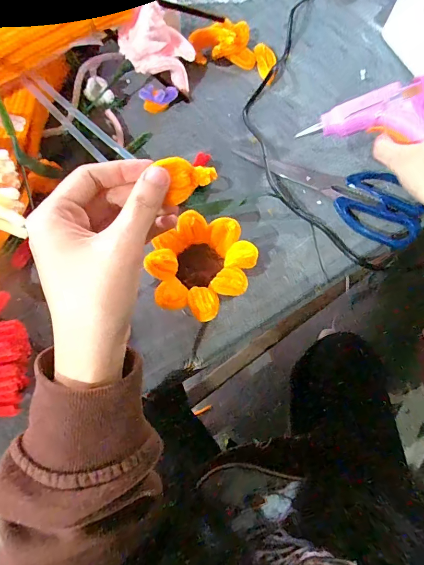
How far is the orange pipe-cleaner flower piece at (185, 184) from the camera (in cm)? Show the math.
Opposite edges: (166, 193), (217, 177)
Physical size ~ 3.4 cm
Apparent size = sqrt((217 - 166)**2 + (193 - 177)**2) = 53 px
Focal length ~ 360 px
Distance from the camera = focal length * physical size / apparent size = 360 * 3.4 / 53 = 23.1 cm
